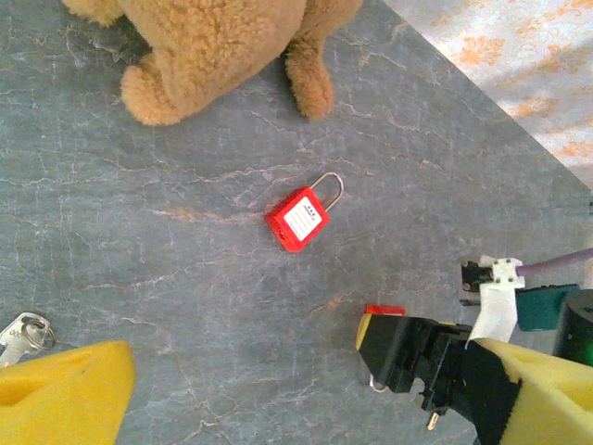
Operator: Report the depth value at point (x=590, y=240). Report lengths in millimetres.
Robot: 686 millimetres or so.
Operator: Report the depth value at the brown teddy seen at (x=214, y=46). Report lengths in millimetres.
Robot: 185 millimetres or so.
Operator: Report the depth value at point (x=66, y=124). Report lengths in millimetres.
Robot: 242 millimetres or so.
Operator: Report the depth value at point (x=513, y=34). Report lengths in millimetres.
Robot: 417 millimetres or so.
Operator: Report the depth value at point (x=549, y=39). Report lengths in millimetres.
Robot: 412 millimetres or so.
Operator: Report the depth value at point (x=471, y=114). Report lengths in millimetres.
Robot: 495 millimetres or so.
